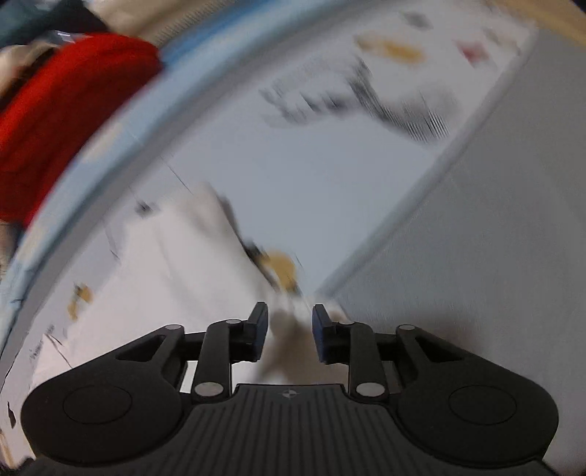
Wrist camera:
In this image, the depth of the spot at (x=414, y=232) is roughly 8.3 in.
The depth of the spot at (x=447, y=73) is 11.1 in.
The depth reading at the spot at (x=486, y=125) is 9.1 in.
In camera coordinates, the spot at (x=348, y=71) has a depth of 13.0 in.
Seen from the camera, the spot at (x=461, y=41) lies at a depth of 12.3 in.
